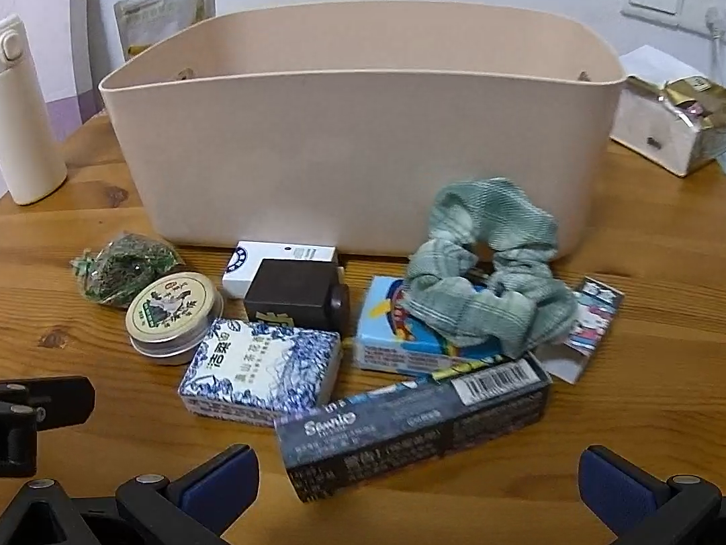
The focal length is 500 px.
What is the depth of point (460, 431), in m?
0.197
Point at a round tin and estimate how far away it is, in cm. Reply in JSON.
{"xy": [170, 310], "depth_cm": 22.9}
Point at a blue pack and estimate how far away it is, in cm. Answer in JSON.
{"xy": [389, 338], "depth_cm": 21.7}
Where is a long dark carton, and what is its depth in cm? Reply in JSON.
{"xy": [416, 426], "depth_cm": 18.6}
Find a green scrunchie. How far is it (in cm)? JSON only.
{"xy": [483, 270], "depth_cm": 23.1}
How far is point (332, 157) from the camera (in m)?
0.226
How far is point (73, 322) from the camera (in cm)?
25.0
